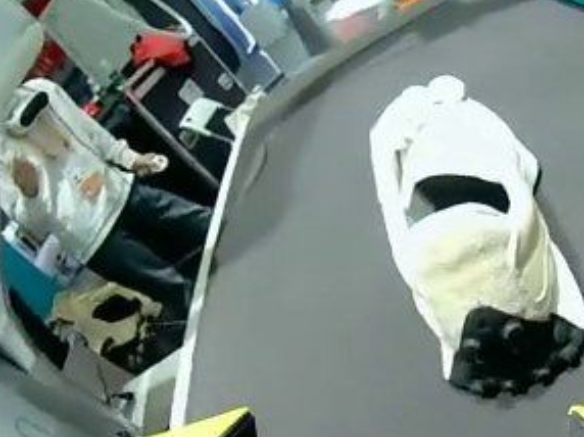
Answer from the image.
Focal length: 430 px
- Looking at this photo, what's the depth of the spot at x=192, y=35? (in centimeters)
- 259.5 cm
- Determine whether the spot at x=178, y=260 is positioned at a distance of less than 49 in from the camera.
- No
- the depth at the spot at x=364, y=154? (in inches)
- 20.3 in
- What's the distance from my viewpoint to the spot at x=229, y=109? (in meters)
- 2.410 m
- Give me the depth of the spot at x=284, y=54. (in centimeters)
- 514.5 cm
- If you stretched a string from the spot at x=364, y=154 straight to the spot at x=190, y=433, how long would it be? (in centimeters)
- 45.3 cm
